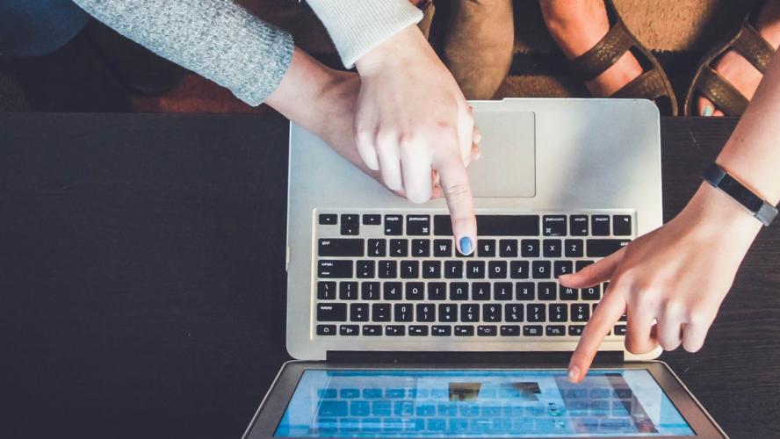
Need the laptop keyboard's length. Measure in m. Return JSON.

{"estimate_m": 0.266}

How much length does the laptop hinge have? Measure in m. Return JSON.

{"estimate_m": 0.248}

Compute the depth of the laptop hinge in camera coordinates. Measure in m. Return JSON.

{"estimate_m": 0.690}

Estimate depth: the black fitness tracker. Measure in m. Return JSON.

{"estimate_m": 0.623}

Depth estimate for the laptop keyboard, please. Measure in m. Return JSON.

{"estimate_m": 0.672}

